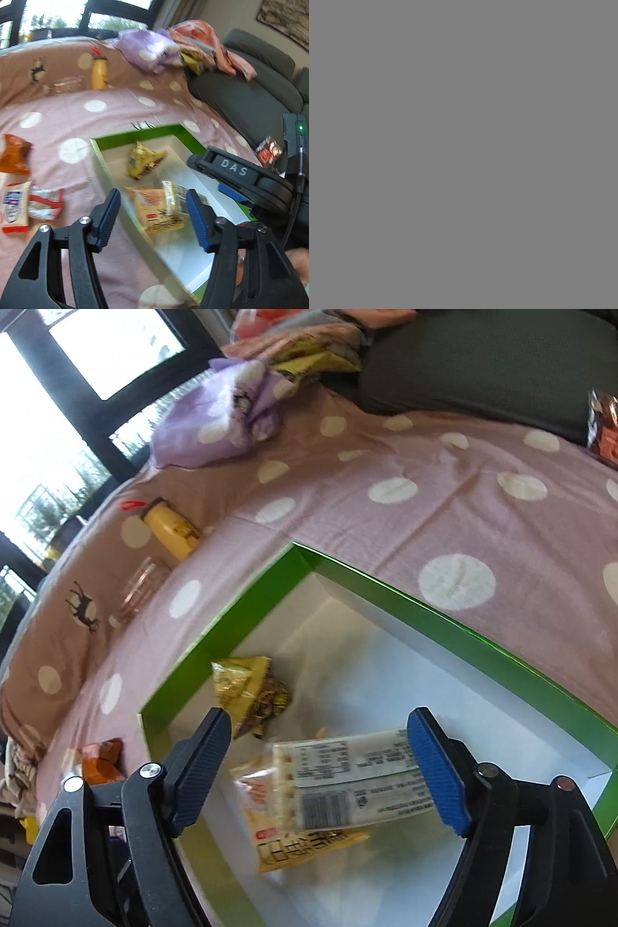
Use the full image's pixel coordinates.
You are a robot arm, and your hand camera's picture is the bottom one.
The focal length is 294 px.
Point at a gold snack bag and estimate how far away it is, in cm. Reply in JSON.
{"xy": [252, 694], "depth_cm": 20.7}
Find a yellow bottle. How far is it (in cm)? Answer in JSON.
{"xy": [171, 532], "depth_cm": 48.2}
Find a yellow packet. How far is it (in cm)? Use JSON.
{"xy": [294, 841], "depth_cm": 14.1}
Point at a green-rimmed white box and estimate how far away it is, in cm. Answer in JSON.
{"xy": [237, 614], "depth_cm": 22.9}
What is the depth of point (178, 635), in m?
0.369
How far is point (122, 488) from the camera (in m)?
0.489
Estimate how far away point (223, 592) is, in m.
0.369
